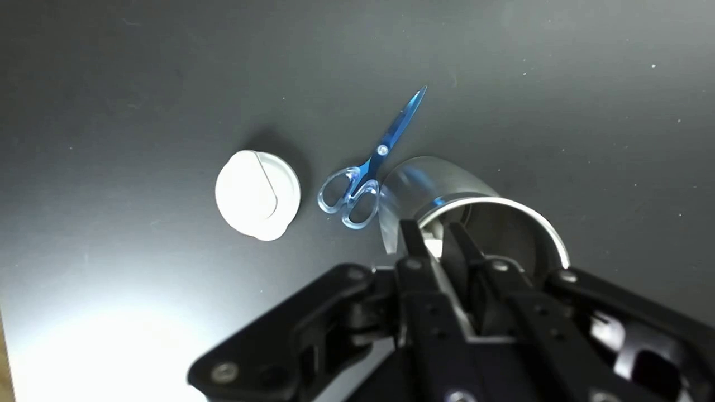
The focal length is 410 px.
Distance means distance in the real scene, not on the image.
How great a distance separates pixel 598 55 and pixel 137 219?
1.645ft

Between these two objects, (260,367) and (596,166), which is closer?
(260,367)

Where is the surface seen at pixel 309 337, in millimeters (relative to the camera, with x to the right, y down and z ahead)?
(-12, 32, 96)

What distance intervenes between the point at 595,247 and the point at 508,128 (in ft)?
0.517

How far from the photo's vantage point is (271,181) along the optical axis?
1.366 feet

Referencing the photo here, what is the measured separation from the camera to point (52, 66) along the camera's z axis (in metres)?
0.421

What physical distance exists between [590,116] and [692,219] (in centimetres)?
15.3

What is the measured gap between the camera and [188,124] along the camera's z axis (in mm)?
425

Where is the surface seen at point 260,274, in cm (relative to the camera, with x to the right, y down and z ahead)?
(-11.0, 7.9, 45.1)

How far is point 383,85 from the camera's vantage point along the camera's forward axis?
1.344 feet

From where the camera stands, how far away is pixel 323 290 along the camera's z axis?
0.112m

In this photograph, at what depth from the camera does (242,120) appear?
1.385ft

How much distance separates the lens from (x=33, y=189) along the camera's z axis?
446 mm

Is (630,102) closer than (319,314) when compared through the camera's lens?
No

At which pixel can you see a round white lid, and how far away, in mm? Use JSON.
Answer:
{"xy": [258, 195], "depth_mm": 418}

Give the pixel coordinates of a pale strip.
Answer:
[453,298]

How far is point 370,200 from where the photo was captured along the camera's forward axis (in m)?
0.428

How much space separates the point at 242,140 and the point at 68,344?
32.0cm

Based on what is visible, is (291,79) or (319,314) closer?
(319,314)
